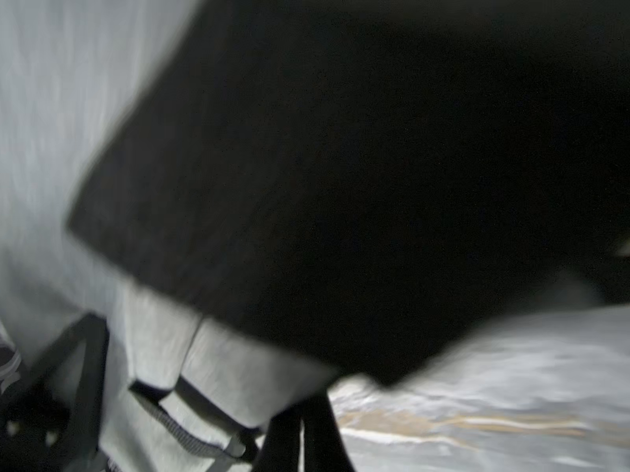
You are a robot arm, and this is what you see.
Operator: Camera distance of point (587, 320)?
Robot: Depth: 7.6 centimeters.
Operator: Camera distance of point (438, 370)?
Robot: Depth: 10.4 centimeters.
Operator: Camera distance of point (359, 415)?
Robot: Depth: 13.6 centimeters.
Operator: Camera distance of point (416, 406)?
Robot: Depth: 11.6 centimeters.
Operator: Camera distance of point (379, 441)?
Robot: Depth: 13.6 centimeters.
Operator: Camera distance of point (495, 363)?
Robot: Depth: 9.3 centimeters.
